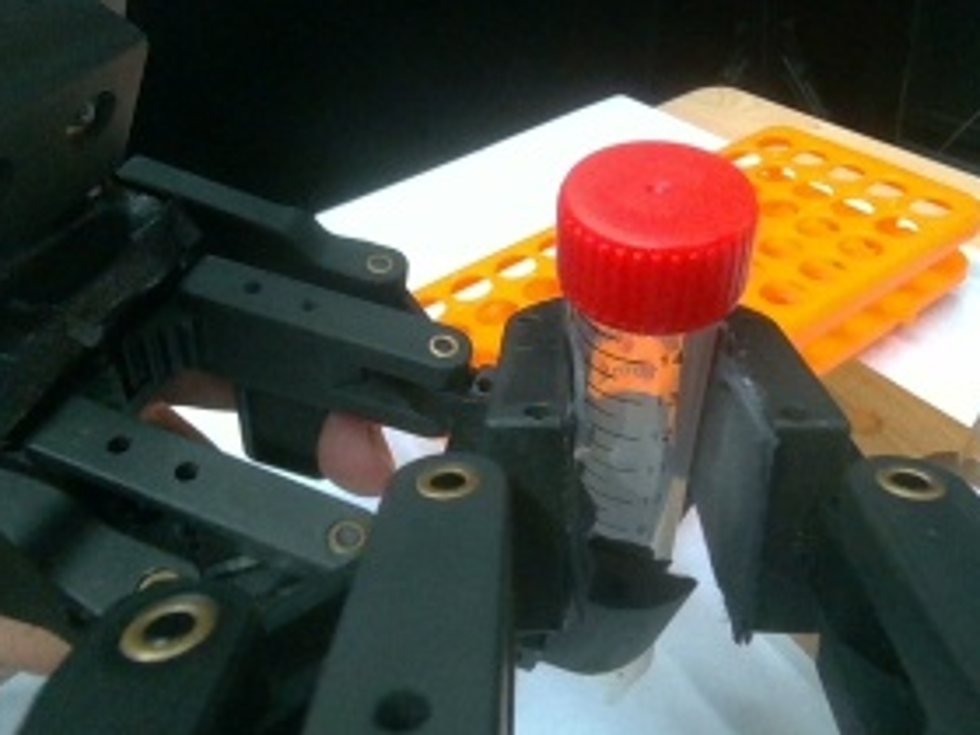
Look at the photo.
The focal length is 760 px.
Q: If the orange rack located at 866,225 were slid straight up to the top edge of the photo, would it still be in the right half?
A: yes
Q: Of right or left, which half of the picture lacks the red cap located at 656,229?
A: left
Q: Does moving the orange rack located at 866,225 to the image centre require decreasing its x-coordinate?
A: yes
